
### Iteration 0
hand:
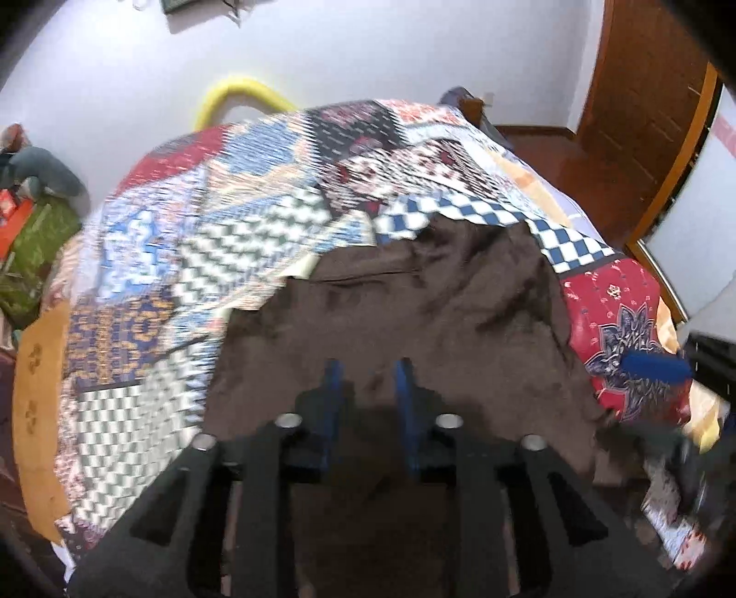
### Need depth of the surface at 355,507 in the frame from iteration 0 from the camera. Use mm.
Approximately 111 millimetres.


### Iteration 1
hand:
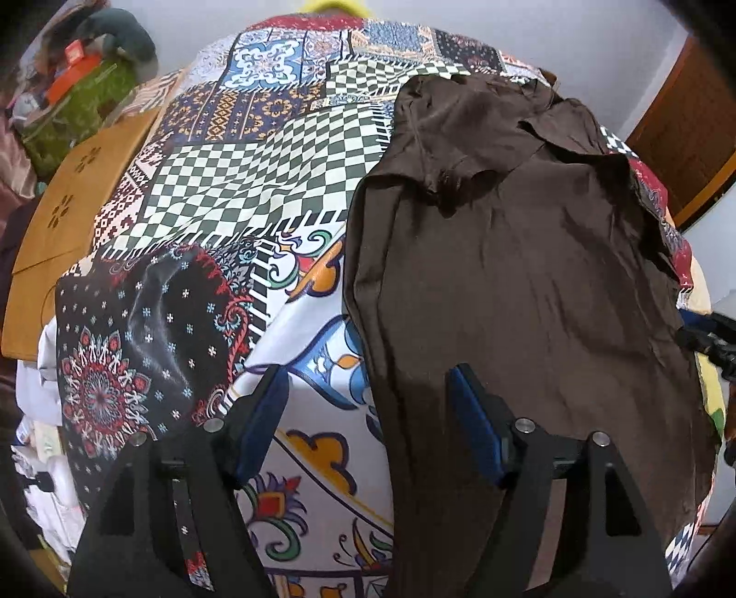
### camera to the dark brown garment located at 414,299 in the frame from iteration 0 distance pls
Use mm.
About 172 millimetres from the camera.


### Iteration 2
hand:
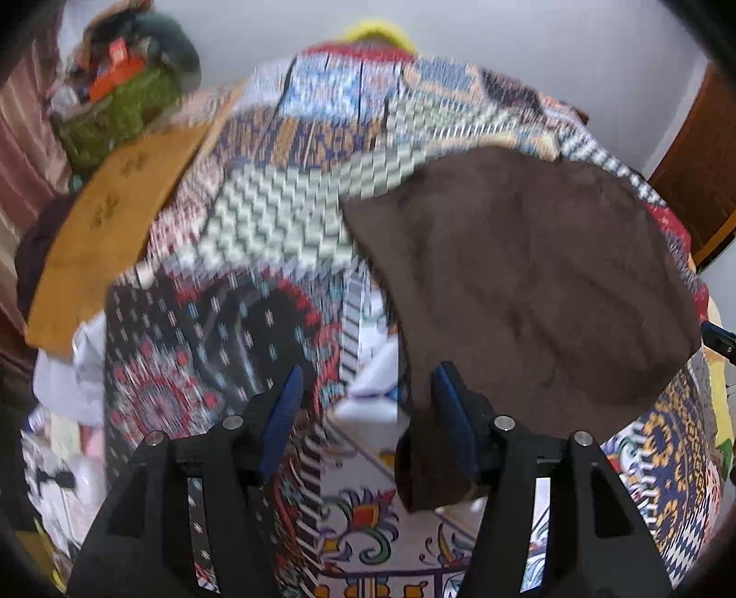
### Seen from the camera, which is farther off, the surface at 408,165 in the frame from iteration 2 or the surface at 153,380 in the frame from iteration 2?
The farther one is the surface at 408,165 in the frame from iteration 2.

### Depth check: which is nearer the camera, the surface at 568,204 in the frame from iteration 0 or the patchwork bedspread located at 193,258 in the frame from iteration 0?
The patchwork bedspread located at 193,258 in the frame from iteration 0 is nearer.

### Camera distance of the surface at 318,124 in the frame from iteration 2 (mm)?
I'd estimate 367 millimetres.

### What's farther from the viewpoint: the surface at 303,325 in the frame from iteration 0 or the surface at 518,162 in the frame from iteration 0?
The surface at 518,162 in the frame from iteration 0 is farther.

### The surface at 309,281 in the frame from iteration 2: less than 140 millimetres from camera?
No

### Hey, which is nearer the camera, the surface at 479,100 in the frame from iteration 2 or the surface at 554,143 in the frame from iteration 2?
Going with the surface at 554,143 in the frame from iteration 2.

